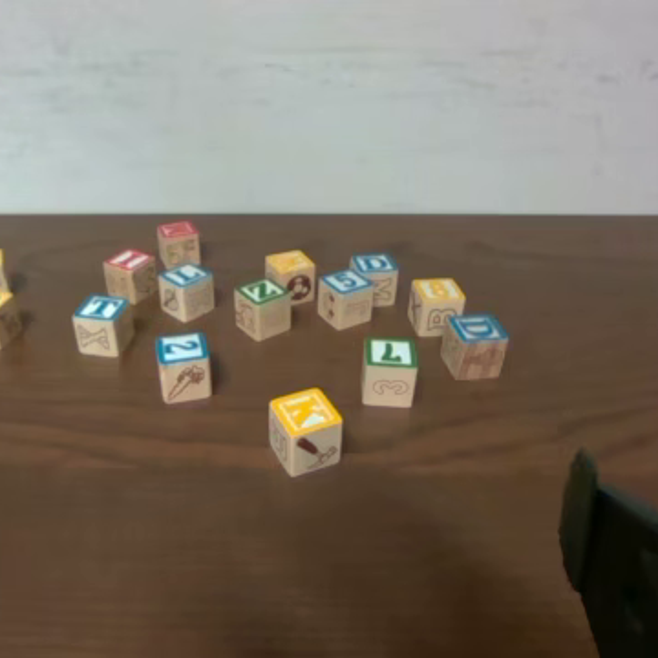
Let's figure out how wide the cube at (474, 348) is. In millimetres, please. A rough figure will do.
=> 39 mm
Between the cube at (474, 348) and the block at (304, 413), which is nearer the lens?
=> The block
